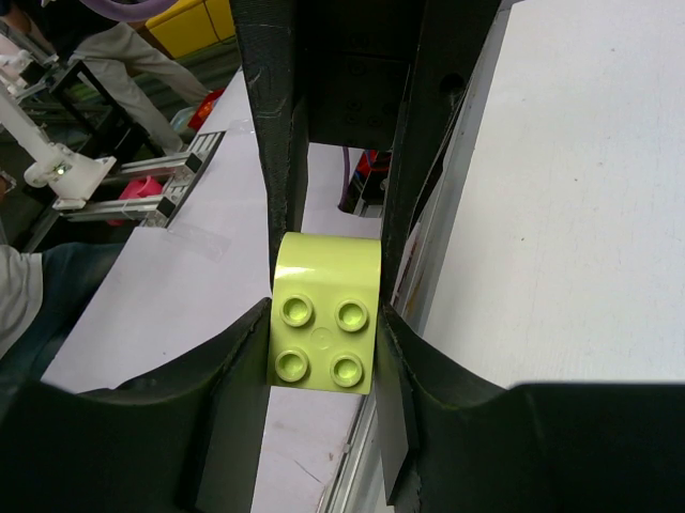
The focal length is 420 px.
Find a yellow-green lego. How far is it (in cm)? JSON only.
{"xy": [326, 280], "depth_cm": 12.4}
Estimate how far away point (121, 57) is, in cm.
256.9
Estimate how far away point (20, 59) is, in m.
2.30
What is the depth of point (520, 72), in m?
0.53
